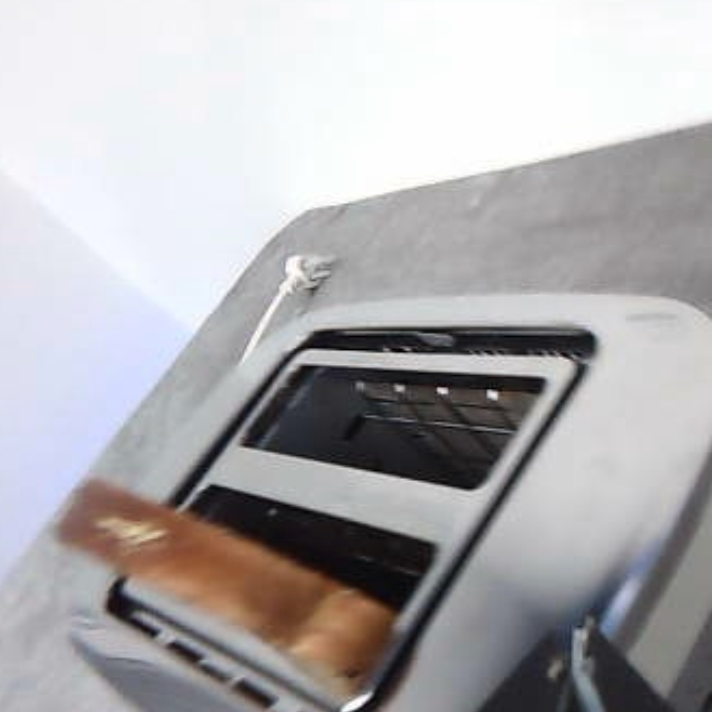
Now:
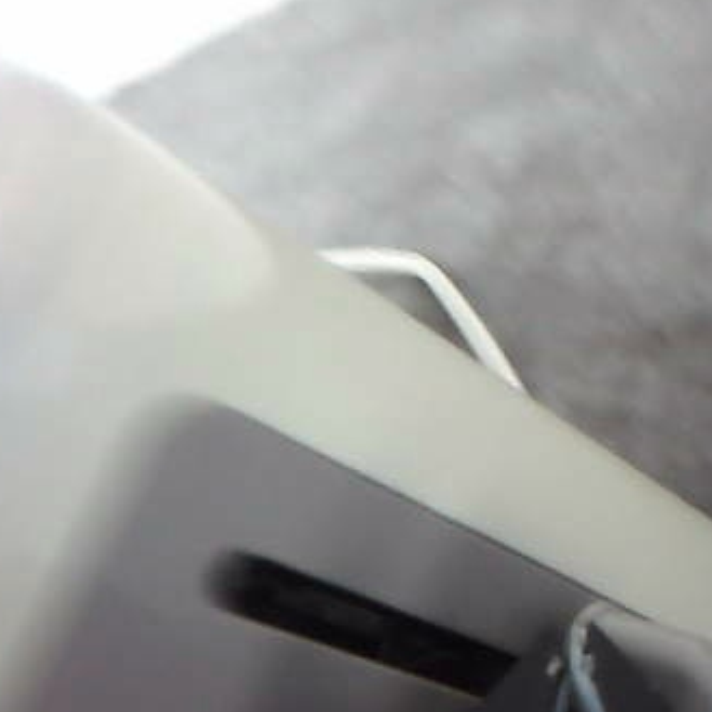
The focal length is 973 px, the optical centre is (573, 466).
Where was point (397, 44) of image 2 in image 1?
[614, 236]
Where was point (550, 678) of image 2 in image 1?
on the gripper
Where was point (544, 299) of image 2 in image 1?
out of view
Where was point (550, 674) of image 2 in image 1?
on the gripper
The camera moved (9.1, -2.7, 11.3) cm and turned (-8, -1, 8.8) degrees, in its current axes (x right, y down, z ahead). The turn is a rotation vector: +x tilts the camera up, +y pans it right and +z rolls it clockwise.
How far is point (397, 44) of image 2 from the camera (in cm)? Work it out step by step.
Match in image 1: (614, 236)
Lens distortion: small
Without the rotation = (614, 236) rotated by (8, 1, -8.8) degrees = (585, 82)
Shift in x = 585 - 397 = 188 px
Pixels from centre = 585 - 573 = 12 px
Depth = (focal length * move right - pixels from centre * move ahead) / shift = (973 * 9.1 - 12 * 11.3) / 188 = (8854.3 - 135.6) / 188 = 8718.7 / 188 = 46.4 cm
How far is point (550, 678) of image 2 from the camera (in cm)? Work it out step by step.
Match in image 1: it moves with the camera, so can't triangulate
Depth by eye ~ 11.2 cm
